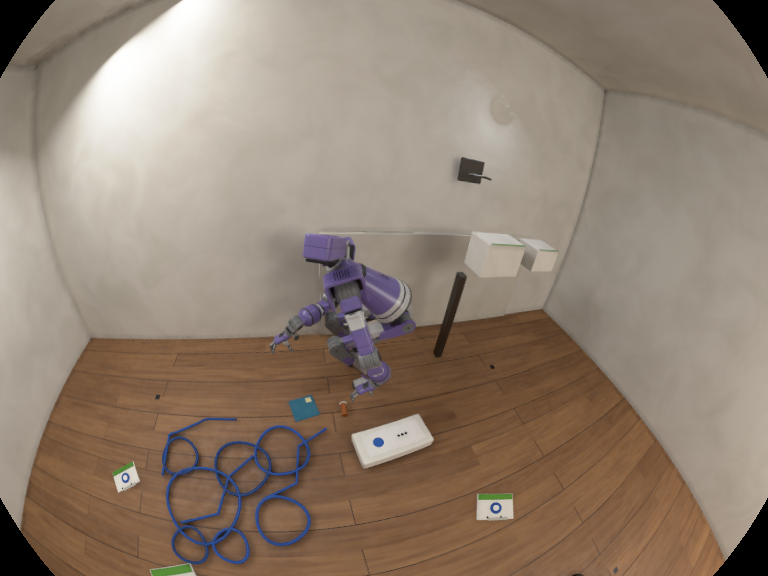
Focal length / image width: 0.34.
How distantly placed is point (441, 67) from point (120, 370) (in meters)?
3.150

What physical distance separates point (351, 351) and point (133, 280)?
1.737 m

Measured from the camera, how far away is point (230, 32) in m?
0.769

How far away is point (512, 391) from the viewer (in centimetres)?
169.1

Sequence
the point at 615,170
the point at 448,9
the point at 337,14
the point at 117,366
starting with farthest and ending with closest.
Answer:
the point at 615,170 → the point at 117,366 → the point at 448,9 → the point at 337,14

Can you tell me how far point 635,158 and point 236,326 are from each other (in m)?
3.632

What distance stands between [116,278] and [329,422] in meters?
1.929

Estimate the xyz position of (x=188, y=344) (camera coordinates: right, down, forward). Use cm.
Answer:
(-157.4, 45.5, 168.5)

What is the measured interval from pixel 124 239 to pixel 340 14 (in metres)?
1.974

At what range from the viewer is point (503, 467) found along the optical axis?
1.184 metres

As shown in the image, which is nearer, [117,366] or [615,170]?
[117,366]

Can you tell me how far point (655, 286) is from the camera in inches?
52.78

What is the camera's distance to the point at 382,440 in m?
1.254

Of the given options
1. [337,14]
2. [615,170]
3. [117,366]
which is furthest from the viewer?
[615,170]

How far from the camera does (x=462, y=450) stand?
1.296 m

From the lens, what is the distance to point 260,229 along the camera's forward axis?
1481mm

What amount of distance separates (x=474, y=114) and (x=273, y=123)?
1.244m

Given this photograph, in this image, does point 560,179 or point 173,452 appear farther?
point 560,179

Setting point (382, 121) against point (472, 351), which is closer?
point (382, 121)

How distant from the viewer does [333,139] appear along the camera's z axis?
1314mm

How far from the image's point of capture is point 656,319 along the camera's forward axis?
132.7 cm

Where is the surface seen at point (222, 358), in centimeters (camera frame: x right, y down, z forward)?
(-119.6, 52.2, 165.3)

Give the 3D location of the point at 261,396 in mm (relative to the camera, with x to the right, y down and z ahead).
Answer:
(-782, 693, 1462)
